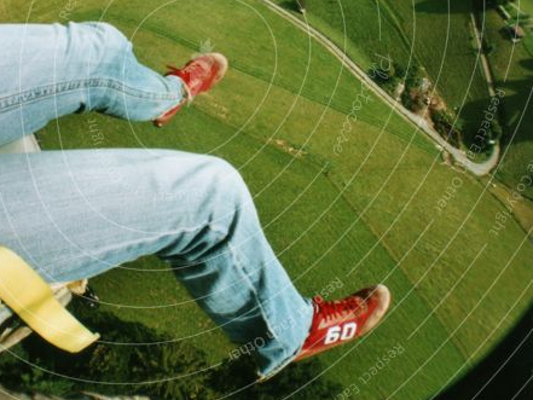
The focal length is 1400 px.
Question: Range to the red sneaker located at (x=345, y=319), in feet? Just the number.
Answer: 11.2

